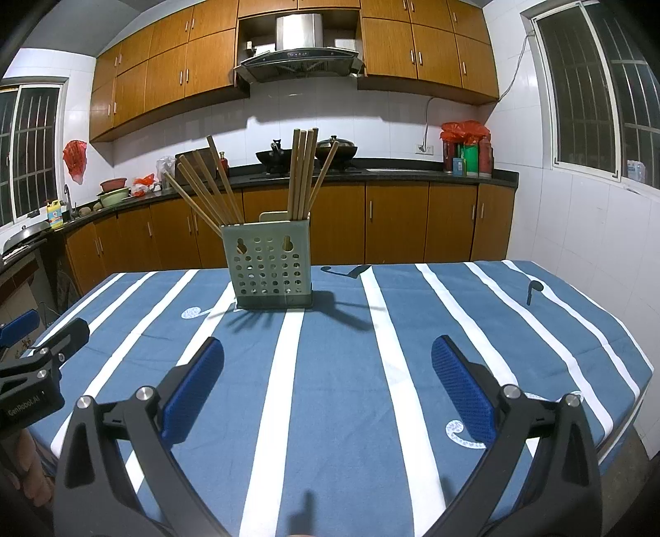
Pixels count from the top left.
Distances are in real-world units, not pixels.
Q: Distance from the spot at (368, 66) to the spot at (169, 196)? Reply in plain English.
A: Best guess: 1.6m.
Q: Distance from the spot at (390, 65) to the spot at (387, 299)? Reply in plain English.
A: Best guess: 1.7m.
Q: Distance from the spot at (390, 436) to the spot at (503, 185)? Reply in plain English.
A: Best guess: 1.9m.
